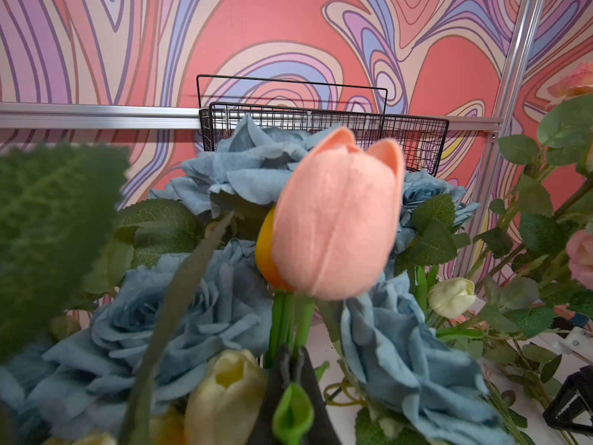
1. If you measured from the camera, would the spot at (534, 393) or the spot at (522, 213) be closer?
spot at (522, 213)
2. If you measured from the camera, would the spot at (437, 106) or the spot at (536, 401) be closer?
spot at (536, 401)
3. If you measured from the camera, would the spot at (548, 269) or the spot at (218, 55) be closer?
spot at (548, 269)
4. The spot at (211, 199) closer than 0.05 meters to the lens?
No.
